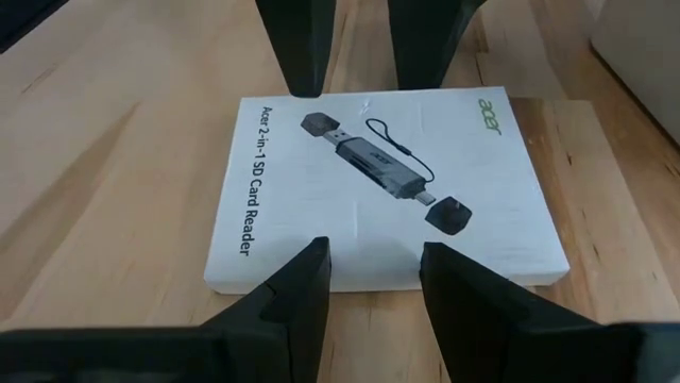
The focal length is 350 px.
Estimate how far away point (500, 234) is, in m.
0.112
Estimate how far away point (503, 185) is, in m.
0.122
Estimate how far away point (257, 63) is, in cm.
16.7
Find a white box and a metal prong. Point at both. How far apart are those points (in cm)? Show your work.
White box: pixel (312, 197), depth ≈ 12.2 cm
Metal prong: pixel (423, 197), depth ≈ 12.1 cm
Gap in the image plane ≈ 3.9 cm
Depth gap = 12.2 - 12.1 = 0.1 cm
Distance = sqrt(gap in the image plane^2 + depth gap^2) = sqrt(3.9^2 + 0.1^2) = 3.9 cm
